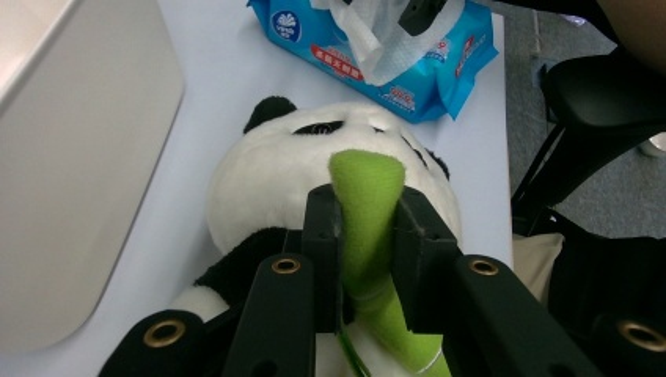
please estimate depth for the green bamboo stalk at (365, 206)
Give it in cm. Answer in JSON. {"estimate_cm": 9}
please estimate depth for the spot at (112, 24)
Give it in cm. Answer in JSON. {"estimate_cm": 19}
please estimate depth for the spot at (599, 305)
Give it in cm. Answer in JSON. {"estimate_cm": 34}
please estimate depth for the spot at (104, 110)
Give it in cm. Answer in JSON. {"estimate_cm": 20}
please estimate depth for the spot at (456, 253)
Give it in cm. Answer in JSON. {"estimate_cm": 8}
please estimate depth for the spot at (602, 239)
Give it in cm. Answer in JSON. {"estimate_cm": 47}
